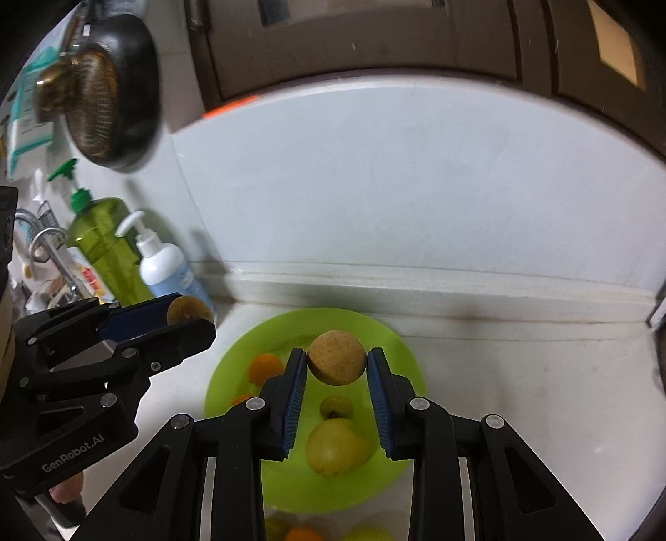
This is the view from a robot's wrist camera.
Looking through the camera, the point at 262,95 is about 20.6 centimetres away.
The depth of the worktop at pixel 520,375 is 21.5 centimetres.
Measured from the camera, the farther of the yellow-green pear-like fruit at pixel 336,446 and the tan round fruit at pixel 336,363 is the yellow-green pear-like fruit.
